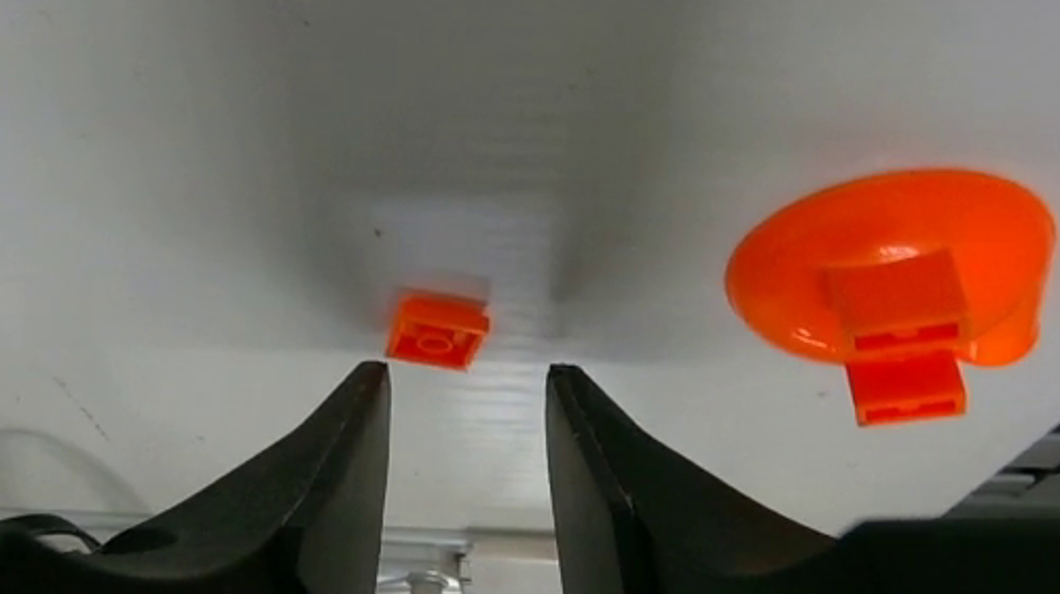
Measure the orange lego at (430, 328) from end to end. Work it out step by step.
Physical size: about 1.6 cm
Endpoints: (394, 322), (483, 339)
Apparent size = sqrt((483 - 394)^2 + (339 - 322)^2) = 91 px
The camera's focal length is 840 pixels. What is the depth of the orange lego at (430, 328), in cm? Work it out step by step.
Distance = focal length * physical size / apparent size = 840 * 1.6 / 91 = 14.8 cm
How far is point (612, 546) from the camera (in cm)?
8.0
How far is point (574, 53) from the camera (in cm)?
9.8
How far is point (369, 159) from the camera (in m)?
0.12
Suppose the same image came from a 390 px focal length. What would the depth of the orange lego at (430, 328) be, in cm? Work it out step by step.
Distance = focal length * physical size / apparent size = 390 * 1.6 / 91 = 6.9 cm
